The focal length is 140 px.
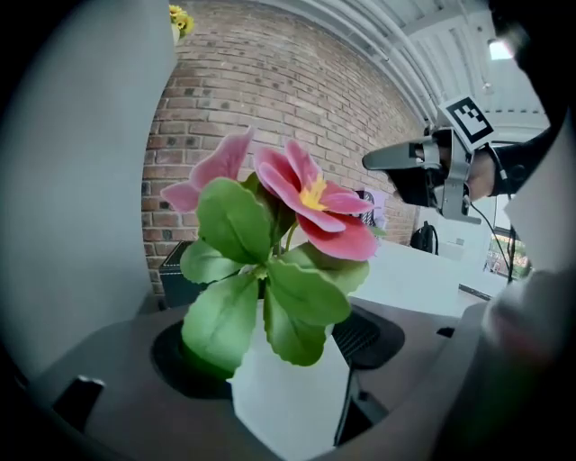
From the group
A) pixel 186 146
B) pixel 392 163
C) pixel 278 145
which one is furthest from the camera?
pixel 278 145

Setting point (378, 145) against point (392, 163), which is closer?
point (392, 163)

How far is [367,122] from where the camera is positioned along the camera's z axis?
0.739m

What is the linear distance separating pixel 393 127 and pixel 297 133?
3.687ft

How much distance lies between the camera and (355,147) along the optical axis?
724mm

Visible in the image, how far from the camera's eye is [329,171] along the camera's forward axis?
2.221ft

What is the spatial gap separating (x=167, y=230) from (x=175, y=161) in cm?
26.2

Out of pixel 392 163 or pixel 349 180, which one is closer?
pixel 392 163

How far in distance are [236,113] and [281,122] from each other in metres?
0.200

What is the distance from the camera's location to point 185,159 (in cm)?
40.5

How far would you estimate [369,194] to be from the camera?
71.4 centimetres

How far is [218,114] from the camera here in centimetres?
41.0

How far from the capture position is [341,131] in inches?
26.10

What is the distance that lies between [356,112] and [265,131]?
69.1 cm

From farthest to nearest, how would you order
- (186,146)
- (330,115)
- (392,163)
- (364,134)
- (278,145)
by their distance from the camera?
(364,134) > (330,115) > (278,145) > (186,146) > (392,163)

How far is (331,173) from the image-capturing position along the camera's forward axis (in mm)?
685

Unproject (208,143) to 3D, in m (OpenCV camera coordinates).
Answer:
(-0.305, -0.333, 0.426)

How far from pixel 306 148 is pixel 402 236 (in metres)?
1.439

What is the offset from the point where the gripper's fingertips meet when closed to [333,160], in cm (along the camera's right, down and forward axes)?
(24.0, -43.3, 56.4)

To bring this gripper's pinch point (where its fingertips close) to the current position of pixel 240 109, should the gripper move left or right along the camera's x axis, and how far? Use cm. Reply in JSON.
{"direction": "left", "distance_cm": 20.4}

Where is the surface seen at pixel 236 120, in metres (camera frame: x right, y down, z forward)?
(-0.210, -0.449, 0.445)

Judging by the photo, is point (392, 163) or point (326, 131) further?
point (326, 131)

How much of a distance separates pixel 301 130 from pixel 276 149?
0.175 meters

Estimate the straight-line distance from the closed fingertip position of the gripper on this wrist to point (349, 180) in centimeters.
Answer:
81.6

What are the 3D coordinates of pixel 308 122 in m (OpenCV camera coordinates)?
(0.102, -0.541, 0.570)

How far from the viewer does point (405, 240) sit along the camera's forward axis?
4.339ft
